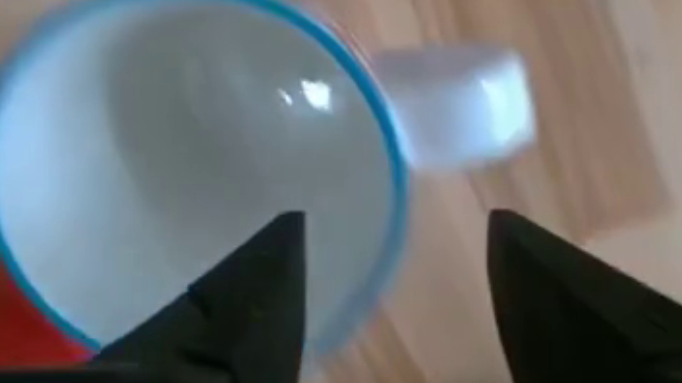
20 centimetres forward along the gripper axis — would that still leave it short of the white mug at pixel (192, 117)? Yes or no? No.
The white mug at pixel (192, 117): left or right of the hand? left
